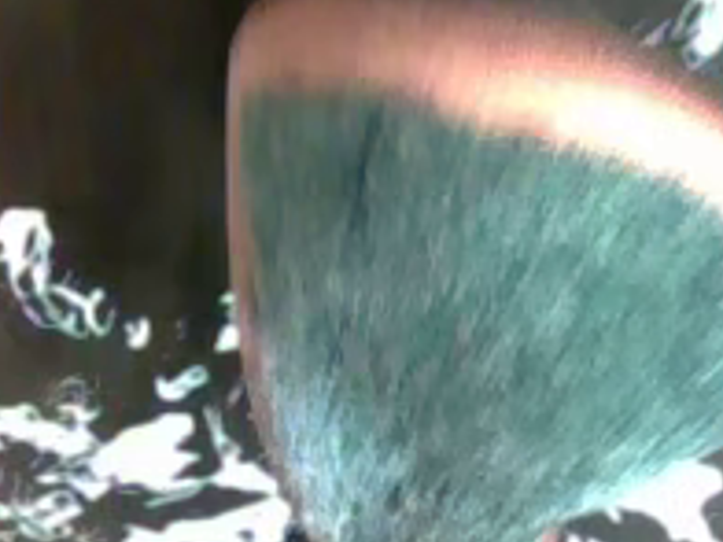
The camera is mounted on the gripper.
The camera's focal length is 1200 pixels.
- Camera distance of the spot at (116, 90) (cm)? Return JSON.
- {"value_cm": 11}
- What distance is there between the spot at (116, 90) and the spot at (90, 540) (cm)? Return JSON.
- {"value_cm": 5}
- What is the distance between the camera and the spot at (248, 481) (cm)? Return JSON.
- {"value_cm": 12}
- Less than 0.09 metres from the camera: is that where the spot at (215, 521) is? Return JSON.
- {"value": false}
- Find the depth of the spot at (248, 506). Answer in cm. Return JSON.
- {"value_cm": 12}
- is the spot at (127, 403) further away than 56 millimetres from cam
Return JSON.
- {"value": true}
